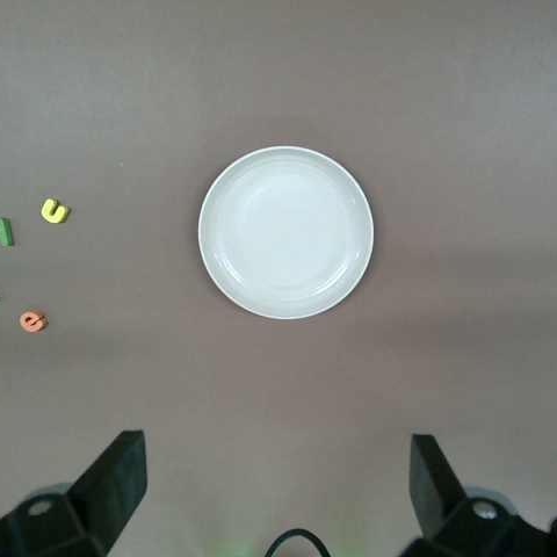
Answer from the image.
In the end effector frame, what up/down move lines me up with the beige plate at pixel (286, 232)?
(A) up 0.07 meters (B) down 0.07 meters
A

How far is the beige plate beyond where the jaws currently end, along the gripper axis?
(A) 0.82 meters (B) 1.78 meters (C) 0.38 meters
C

